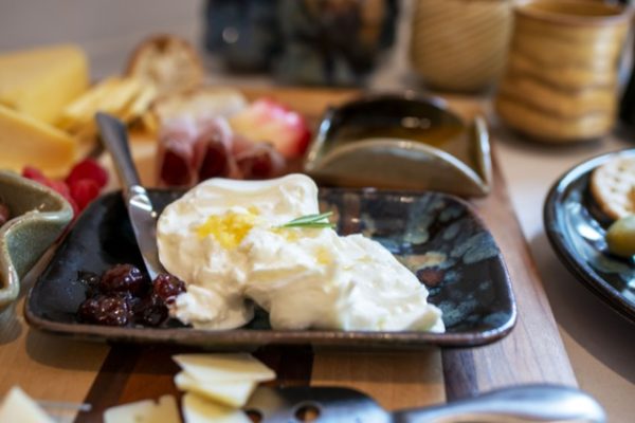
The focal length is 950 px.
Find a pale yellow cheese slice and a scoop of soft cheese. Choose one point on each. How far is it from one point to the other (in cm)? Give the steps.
Pale yellow cheese slice: at (224, 367), depth ~ 37.2 cm
Scoop of soft cheese: at (283, 263), depth ~ 39.0 cm
Gap across the image ~ 4.5 cm
Depth gap = 39.0 - 37.2 = 1.8 cm
Straight-line distance = sqrt(gap across the image**2 + depth gap**2) = sqrt(4.5**2 + 1.8**2) = 4.8 cm
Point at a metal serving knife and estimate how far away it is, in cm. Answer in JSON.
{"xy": [131, 190], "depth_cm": 47.2}
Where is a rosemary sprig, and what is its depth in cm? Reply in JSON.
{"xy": [311, 221], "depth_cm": 41.4}
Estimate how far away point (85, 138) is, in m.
0.588
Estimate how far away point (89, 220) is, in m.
0.450
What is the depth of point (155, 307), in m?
0.399
